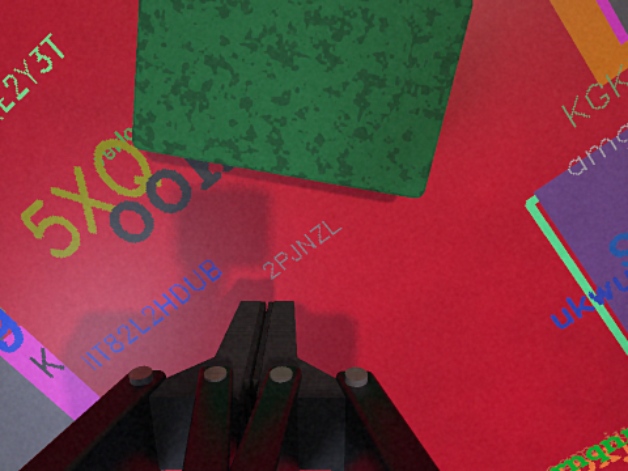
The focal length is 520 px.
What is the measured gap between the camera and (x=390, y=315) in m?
0.22

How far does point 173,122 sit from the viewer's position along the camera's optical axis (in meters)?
0.16

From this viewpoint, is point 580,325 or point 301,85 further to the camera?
point 580,325

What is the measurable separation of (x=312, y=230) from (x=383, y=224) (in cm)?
2.9

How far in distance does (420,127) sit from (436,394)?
0.13 metres

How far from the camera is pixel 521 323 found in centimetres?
22.3

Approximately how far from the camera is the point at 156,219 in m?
0.21

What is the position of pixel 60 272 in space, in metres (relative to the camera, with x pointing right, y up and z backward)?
(-0.107, -0.016, -0.221)

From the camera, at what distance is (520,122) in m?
0.19

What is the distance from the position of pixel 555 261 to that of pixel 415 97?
101 millimetres

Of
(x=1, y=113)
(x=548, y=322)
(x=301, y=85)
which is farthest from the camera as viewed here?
(x=548, y=322)

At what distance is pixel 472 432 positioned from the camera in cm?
24.4

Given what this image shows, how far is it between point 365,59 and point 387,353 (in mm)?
130

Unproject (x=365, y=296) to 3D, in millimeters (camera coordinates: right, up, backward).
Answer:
(22, -26, -221)

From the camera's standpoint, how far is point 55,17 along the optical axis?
0.19 metres

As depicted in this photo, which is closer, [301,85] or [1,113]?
[301,85]

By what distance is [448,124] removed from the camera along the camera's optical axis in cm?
19.5
